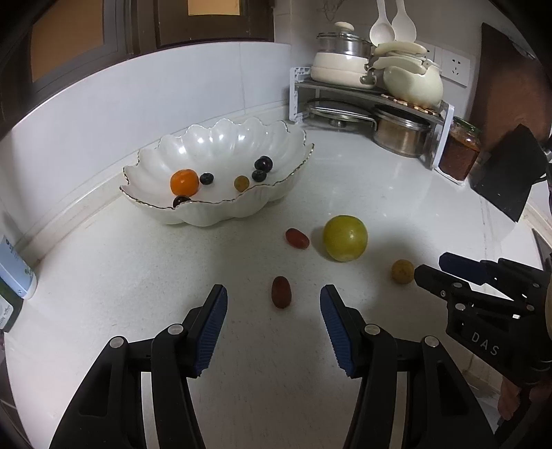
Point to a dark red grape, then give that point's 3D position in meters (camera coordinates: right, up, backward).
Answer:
[281,291], at (0.007, -0.051, -0.185)

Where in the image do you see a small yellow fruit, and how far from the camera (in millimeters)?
(402,271), 187 millimeters

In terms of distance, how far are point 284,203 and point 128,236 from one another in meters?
0.234

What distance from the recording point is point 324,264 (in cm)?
22.1

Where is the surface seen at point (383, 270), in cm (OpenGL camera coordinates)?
(12.2, -4.0, -21.1)

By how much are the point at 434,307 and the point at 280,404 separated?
0.602 feet

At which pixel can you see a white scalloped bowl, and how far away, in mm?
(221, 210), 210 mm

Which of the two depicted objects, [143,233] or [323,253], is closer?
[323,253]

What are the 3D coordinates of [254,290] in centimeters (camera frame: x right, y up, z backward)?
(-1.9, -5.5, -20.1)

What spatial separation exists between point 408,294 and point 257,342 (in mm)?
162

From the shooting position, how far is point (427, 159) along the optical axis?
0.425 metres

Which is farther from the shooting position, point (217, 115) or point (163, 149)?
point (217, 115)

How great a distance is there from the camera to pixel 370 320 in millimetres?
173

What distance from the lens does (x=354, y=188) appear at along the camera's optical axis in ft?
1.044

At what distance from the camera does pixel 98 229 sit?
0.269 metres

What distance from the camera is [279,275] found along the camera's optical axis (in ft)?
0.699

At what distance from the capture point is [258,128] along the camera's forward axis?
1.197 feet

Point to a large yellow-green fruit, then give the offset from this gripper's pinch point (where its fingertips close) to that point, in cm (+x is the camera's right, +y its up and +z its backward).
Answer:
[344,237], offset (6.8, 3.2, -6.5)

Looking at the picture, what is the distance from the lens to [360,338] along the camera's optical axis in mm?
70

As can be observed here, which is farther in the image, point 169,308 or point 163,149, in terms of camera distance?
point 163,149

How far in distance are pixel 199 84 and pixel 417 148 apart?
1.722ft

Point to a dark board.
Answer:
(507, 180)
